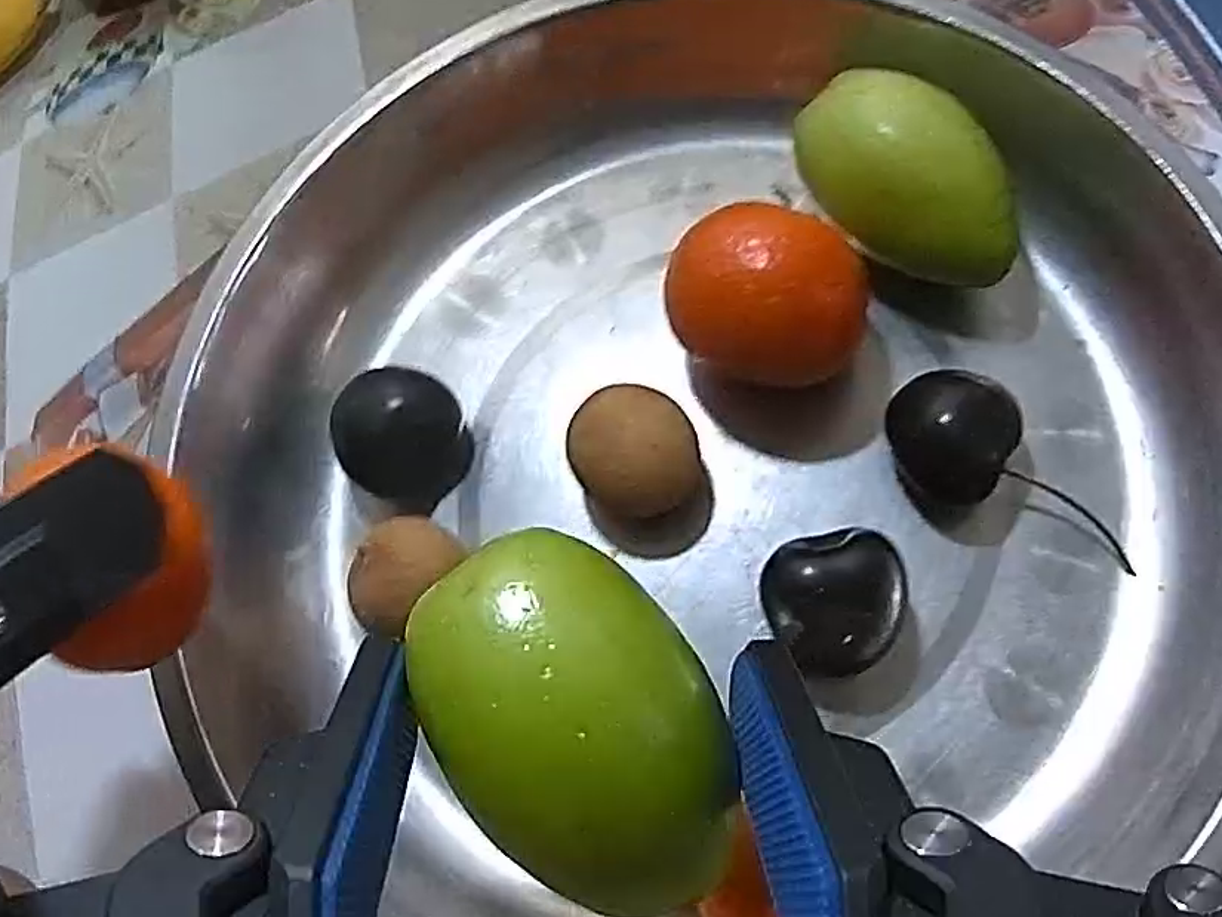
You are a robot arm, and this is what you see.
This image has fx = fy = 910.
Q1. What is the depth of the green fruit near (572, 719) relative to the steel bowl near (491, 217), as seen from the camera: closer or farther?
A1. closer

Q2. Hey, quick question: would the green fruit near (572, 719) be too wide for the gripper if the fingers open to 7 centimeters?
A2. no

Q3. Up or down: where is the green fruit near (572, 719) in the image relative to the steel bowl near (491, 217)?
A3. down

